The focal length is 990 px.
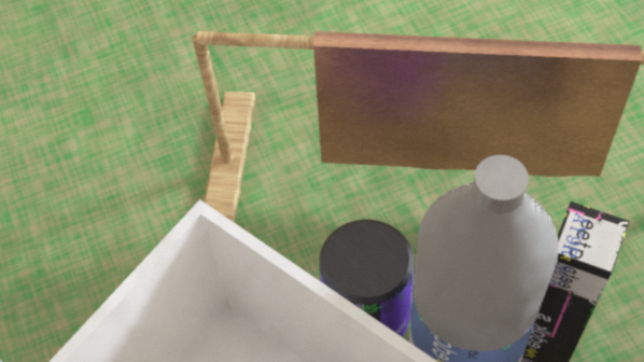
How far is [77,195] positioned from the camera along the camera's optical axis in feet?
3.077

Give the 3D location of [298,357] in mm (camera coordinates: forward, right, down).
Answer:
(839, -20, 151)

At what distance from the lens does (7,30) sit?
1.050 meters

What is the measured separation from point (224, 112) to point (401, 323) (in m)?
0.288

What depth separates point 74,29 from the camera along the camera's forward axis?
1046 mm

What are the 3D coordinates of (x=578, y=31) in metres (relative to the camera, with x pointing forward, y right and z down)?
(1.011, 0.259, -0.150)

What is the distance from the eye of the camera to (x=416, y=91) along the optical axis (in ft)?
2.627

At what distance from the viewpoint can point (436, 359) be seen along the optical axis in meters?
0.715

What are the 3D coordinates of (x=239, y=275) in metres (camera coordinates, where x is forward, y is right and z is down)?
(0.777, -0.065, 0.075)

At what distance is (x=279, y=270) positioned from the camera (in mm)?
704

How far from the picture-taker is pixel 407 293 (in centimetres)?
77.7

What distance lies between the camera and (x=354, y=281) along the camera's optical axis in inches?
29.81

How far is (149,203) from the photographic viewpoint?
930 millimetres
